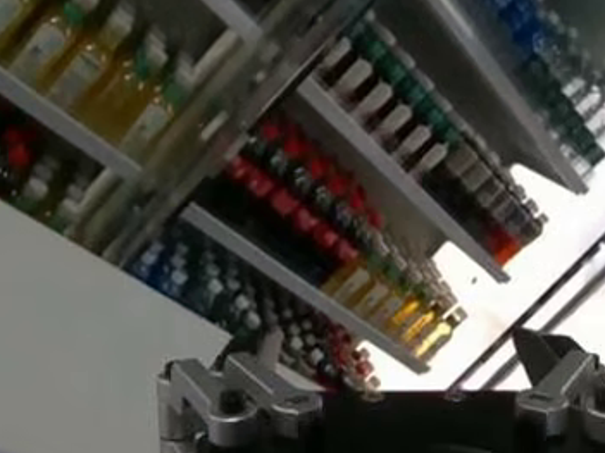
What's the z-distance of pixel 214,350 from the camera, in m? 0.664
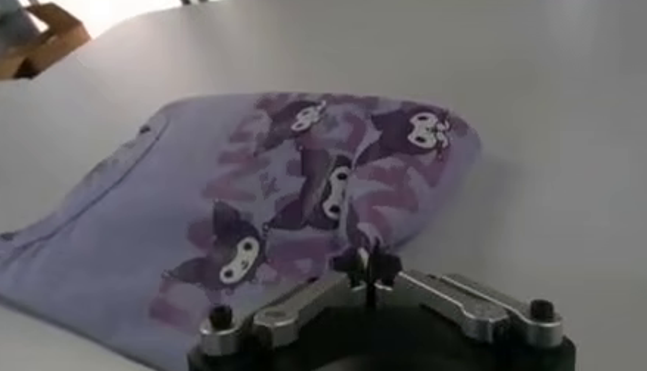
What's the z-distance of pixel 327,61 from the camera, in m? 0.441
